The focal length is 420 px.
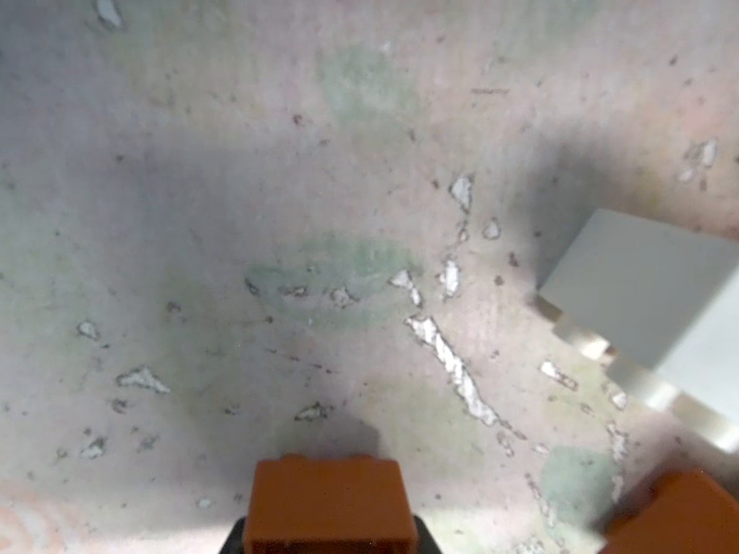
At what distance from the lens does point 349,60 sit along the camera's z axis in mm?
73

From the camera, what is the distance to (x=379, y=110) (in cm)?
7.6

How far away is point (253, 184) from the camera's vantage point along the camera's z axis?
3.02 inches

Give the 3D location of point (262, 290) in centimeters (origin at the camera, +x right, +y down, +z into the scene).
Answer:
(-2.2, 0.3, 8.3)

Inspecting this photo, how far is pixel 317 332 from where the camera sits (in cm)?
8.7

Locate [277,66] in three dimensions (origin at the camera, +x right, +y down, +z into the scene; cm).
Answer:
(-1.6, -3.4, 7.2)

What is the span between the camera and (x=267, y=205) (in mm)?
78

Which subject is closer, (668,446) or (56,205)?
(56,205)

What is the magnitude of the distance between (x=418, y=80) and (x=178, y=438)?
0.086 meters

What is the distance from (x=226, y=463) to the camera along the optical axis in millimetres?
93

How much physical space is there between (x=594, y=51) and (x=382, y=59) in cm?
3.7

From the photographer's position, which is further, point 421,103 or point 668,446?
point 668,446

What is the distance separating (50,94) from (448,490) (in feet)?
0.374

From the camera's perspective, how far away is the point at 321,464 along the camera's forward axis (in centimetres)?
9.1

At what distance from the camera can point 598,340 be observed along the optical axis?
7.7 cm

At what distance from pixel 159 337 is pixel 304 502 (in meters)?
0.043

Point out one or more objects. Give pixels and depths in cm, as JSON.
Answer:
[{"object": "brown square brick", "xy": [325, 492], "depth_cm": 8.4}]
